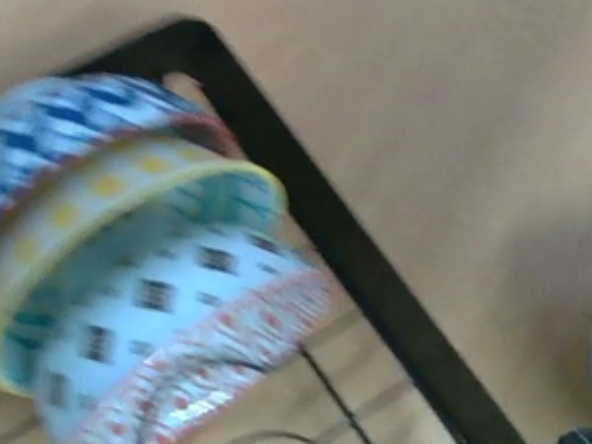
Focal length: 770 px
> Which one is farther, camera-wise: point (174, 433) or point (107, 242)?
point (174, 433)
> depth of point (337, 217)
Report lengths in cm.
31
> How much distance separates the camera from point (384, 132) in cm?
40
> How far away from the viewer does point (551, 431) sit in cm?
37
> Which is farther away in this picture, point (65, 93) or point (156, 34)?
point (156, 34)
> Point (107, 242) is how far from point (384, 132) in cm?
19
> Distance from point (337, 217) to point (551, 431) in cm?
15
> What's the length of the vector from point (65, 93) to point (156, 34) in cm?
7
